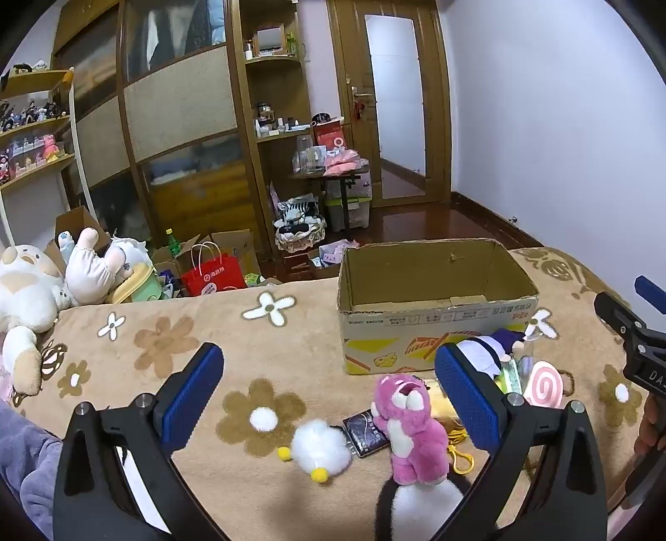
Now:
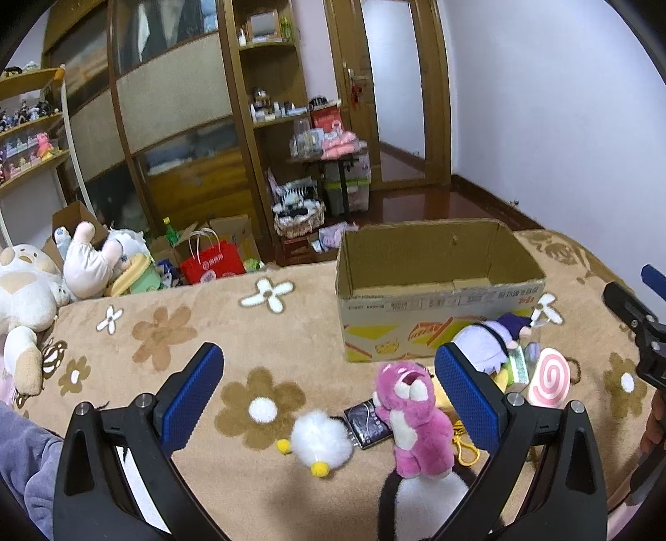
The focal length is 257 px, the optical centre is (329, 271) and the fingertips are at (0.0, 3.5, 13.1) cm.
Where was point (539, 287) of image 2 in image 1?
[532, 303]
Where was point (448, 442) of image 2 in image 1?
[444, 451]
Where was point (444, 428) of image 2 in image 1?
[439, 437]
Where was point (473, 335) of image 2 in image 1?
[468, 348]
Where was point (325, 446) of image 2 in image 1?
[325, 453]
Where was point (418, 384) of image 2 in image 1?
[415, 394]
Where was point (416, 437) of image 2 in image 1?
[413, 444]
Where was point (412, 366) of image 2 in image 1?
[409, 378]
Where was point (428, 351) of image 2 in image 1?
[425, 364]
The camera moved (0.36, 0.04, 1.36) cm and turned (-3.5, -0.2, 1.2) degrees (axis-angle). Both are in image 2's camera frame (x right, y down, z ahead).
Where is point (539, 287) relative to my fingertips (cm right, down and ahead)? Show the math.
In image 1: (532, 303)
Lens distortion: too large to triangulate
Depth by eye ≈ 21.4 cm
Right of the camera ≈ 23.3 cm
Down from the camera ≈ 1.8 cm
From the fingertips = (right, down, depth) - fingertips = (23.3, 1.8, 21.4) - (0.0, 3.5, 13.1) = (23.3, -1.7, 8.3) cm
Between the fingers? no
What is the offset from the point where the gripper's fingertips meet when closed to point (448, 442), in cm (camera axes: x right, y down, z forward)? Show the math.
In image 1: (444, 451)
Lens distortion: too large to triangulate
Depth by eye ≈ 16.0 cm
Right of the camera ≈ 9.9 cm
Down from the camera ≈ 14.1 cm
From the fingertips = (right, down, depth) - fingertips = (9.9, 14.1, 16.0) - (0.0, 3.5, 13.1) = (9.9, 10.6, 2.9) cm
Between the fingers? no
